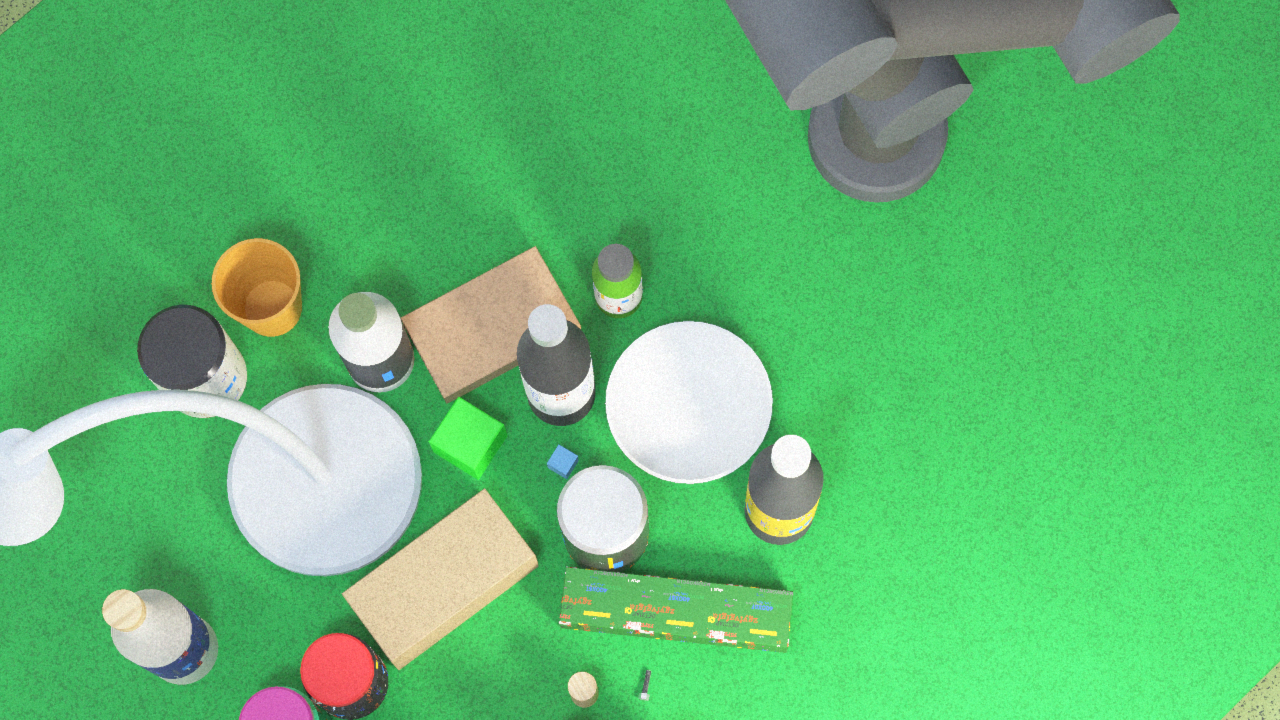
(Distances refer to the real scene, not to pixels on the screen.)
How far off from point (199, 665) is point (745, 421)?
0.506 metres

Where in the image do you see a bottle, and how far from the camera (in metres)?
[161, 635], 1.879 metres

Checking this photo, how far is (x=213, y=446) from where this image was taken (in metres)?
2.086

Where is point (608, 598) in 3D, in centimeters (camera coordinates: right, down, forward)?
(-2.6, 20.0, 200.9)

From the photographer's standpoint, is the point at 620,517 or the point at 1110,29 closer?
the point at 1110,29

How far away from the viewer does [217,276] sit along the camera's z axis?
6.692 ft

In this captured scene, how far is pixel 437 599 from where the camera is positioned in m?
1.992

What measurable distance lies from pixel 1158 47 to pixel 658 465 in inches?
23.44

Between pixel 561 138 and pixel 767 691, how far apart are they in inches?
20.70

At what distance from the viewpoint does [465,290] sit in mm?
2093

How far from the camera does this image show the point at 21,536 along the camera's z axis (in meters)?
1.730

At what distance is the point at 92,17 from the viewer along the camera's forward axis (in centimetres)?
218.8

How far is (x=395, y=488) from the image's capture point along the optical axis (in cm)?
205.6

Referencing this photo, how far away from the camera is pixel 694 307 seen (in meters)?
2.110

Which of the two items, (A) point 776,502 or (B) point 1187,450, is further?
(B) point 1187,450

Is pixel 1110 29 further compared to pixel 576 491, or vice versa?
pixel 576 491

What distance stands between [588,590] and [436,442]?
7.11 inches

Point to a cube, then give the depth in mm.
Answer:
(468, 438), 2037 mm

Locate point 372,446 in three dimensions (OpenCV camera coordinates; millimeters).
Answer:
(-230, 74, 2065)
